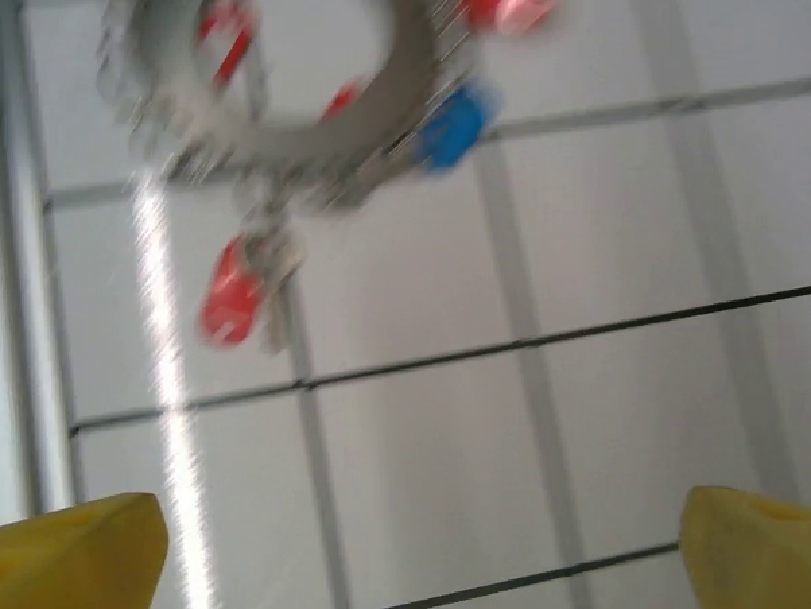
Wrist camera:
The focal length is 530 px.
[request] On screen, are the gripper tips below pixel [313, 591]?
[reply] no
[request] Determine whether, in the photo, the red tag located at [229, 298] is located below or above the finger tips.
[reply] above
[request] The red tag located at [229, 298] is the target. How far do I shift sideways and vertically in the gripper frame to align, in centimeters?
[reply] 8.1 to the left, 2.1 down
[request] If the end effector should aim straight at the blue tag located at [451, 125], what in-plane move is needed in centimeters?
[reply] 1.6 to the right, 4.5 up
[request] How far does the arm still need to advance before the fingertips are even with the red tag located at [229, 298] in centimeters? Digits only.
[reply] 14.4
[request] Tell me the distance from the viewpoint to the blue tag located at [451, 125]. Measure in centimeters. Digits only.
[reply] 24.5
